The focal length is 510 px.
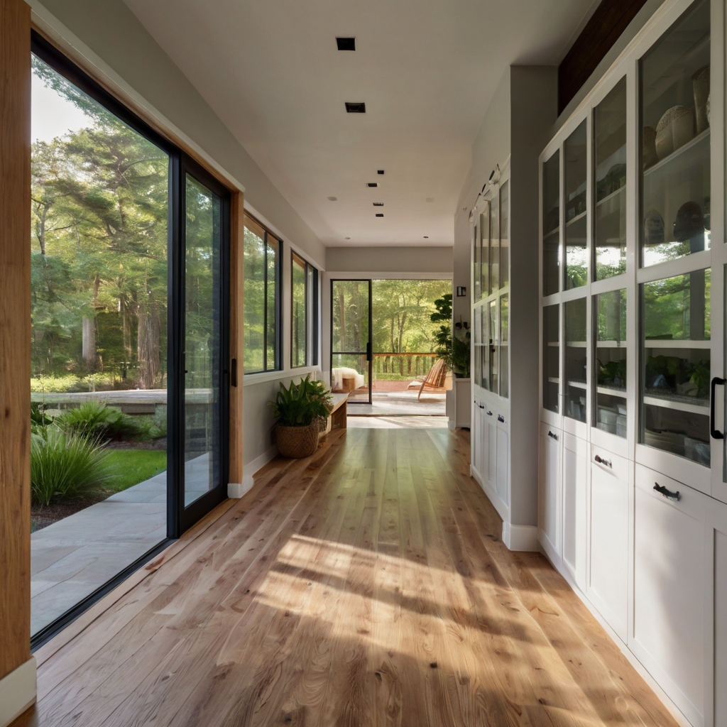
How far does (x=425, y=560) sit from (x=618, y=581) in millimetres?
1085

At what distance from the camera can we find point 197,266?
3371 mm

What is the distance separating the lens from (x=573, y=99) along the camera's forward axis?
2.45 meters

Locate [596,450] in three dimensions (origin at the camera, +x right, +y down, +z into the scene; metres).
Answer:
(0.95, 0.35, 2.05)

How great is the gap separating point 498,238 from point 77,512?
11.2ft

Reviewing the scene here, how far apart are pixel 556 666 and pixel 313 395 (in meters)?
3.96

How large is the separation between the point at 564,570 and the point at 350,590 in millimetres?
1037

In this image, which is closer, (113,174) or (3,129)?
(3,129)

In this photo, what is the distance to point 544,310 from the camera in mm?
2773

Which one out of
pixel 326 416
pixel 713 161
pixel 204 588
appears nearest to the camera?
pixel 713 161

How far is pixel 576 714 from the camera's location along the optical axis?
1.52 meters

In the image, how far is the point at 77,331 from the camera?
3.37 metres

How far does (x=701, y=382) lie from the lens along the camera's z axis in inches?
53.9

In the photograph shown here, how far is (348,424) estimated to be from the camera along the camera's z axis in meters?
7.66

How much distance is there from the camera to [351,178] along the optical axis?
5.05 m

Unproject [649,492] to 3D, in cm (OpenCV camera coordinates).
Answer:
(92, 41, 162)

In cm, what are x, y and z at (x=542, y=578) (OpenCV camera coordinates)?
(88, 106, 250)

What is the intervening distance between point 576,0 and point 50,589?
365 centimetres

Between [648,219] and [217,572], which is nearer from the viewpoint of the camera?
[648,219]

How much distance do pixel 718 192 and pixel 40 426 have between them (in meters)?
3.62

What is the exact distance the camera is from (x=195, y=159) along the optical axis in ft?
10.6

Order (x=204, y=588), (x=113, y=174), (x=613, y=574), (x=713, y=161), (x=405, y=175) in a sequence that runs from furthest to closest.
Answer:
(x=405, y=175)
(x=113, y=174)
(x=204, y=588)
(x=613, y=574)
(x=713, y=161)

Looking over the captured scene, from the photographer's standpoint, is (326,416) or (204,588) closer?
(204,588)
